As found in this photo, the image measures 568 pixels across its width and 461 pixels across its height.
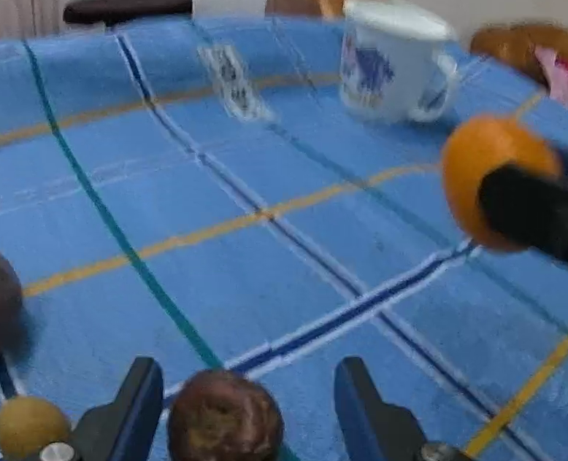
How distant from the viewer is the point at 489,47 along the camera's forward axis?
219.8 centimetres

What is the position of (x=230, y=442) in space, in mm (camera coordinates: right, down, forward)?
(-14, 59, 113)

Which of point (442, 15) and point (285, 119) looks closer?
point (285, 119)

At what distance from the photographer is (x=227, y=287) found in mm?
198

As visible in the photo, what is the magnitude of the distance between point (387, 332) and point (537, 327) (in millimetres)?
85

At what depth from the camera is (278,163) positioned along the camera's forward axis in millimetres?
295

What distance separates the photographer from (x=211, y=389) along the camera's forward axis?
12.3 cm

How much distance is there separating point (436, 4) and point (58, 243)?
2.670 metres

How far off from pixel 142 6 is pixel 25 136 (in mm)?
1741

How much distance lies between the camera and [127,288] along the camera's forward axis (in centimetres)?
18.9

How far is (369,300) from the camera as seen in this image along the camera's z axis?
7.91 inches

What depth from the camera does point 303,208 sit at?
255mm

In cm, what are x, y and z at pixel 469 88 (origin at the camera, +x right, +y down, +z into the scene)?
(18.9, -14.4, 40.8)

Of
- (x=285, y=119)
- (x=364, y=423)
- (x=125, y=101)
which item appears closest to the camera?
(x=364, y=423)

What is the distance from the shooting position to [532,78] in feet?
6.851

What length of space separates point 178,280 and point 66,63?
22.1 centimetres

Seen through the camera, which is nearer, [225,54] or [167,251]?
[167,251]

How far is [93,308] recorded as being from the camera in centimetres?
17.7

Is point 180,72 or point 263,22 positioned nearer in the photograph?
point 180,72

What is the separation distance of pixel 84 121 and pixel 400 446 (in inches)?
12.17

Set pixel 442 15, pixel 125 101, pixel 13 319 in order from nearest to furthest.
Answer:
pixel 13 319
pixel 125 101
pixel 442 15

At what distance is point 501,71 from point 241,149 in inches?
12.22

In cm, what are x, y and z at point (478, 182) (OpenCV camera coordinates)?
(5.0, -1.3, 10.7)
